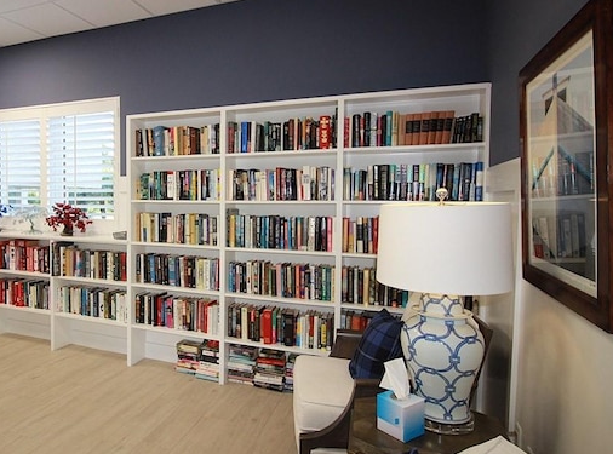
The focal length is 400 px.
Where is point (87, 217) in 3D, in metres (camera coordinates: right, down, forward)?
(-2.00, -0.09, 3.48)

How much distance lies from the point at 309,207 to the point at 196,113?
1.09 metres

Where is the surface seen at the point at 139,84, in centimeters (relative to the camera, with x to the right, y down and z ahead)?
(-142, -121, 332)

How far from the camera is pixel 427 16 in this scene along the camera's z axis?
8.93ft

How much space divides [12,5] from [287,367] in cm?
352

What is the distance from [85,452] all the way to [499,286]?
215cm

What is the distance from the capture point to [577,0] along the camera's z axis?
1.24m

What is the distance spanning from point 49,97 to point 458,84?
11.6 feet

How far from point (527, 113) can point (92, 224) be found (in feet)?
11.2

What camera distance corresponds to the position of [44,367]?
9.70 feet

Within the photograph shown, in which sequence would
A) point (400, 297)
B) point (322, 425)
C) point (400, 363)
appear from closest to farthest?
point (400, 363)
point (322, 425)
point (400, 297)

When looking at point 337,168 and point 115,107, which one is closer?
point 337,168

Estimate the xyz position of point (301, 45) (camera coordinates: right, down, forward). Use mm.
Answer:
(-50, -1310, 2945)

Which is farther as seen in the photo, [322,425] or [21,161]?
[21,161]

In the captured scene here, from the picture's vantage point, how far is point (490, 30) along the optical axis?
2.45 metres

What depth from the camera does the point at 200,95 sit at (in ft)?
10.4

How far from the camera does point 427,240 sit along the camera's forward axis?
1.20 m

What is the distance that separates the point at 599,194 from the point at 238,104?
254cm

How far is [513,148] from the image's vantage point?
189 centimetres

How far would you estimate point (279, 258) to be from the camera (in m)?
3.04

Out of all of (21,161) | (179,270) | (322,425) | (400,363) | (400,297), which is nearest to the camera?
(400,363)

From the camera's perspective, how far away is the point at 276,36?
3.00m

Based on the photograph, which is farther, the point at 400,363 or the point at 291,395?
the point at 291,395
